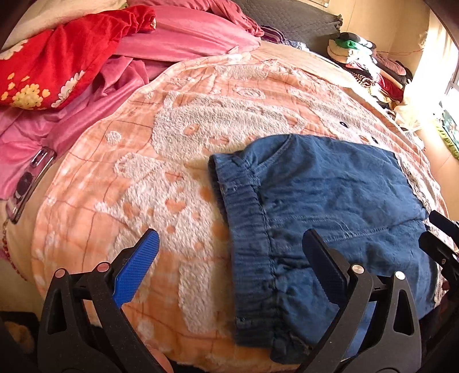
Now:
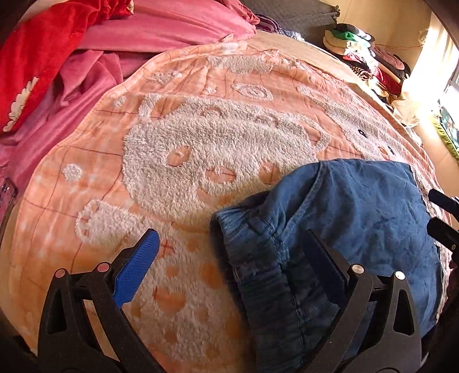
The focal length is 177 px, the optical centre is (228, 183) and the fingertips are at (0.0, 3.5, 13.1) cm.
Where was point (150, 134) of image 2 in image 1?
[173, 114]
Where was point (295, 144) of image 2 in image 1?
[275, 125]
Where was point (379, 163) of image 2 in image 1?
[354, 144]
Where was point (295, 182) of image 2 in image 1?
[268, 142]
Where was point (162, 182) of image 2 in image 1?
[179, 144]
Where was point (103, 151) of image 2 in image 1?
[139, 123]
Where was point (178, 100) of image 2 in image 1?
[192, 96]
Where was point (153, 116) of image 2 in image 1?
[174, 106]
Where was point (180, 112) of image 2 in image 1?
[193, 104]
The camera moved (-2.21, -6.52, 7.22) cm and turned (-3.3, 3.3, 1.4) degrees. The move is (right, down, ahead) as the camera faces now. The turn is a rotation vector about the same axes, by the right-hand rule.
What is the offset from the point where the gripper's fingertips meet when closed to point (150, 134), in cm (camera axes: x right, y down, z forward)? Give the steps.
Same point in image 1: (173, 114)
Lens distortion: too large to triangulate
Depth ≈ 16.8 cm
Right of the camera ≈ -8.2 cm
Down from the camera ≈ -5.1 cm
Offset = (right, down, depth) − fingertips = (-8.2, -5.1, 16.8) − (0.0, 3.5, 13.1) = (-8.2, -8.6, 3.7) cm
Between the fingers? no
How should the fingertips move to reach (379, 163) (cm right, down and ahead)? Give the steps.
Same point in image 1: (354, 144)
Lens distortion: too large to triangulate
Depth ≈ 20.6 cm
Right of the camera ≈ 24.2 cm
Down from the camera ≈ -3.1 cm
Offset = (right, down, depth) − fingertips = (24.2, -3.1, 20.6) − (0.0, 3.5, 13.1) = (24.2, -6.6, 7.5) cm
Between the fingers? no
